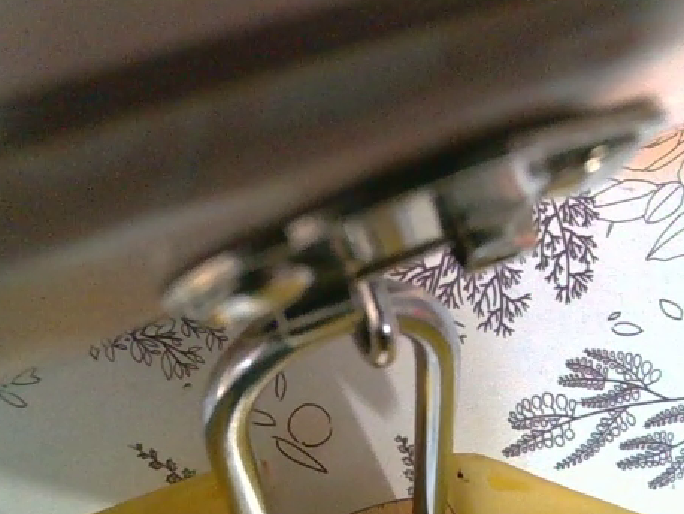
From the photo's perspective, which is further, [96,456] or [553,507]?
[96,456]

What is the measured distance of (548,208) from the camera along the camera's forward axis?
0.357 feet

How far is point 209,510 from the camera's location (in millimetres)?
74

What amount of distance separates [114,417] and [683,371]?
0.103 m

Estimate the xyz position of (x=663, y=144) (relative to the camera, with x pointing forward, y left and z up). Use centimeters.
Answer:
(11.4, -6.4, 2.2)

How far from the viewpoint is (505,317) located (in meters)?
0.105

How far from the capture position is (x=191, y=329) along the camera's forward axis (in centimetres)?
9.6

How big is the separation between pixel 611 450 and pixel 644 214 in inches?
1.78

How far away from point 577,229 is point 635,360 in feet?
0.089

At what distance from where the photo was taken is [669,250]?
0.112 meters

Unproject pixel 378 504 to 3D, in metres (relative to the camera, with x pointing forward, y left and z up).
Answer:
(0.094, -0.006, -0.041)

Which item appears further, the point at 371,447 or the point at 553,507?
the point at 371,447

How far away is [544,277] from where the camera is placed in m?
0.107

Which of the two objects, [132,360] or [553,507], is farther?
[132,360]

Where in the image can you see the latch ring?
[375, 333]

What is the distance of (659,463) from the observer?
106mm

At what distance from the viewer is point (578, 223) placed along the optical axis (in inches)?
4.31
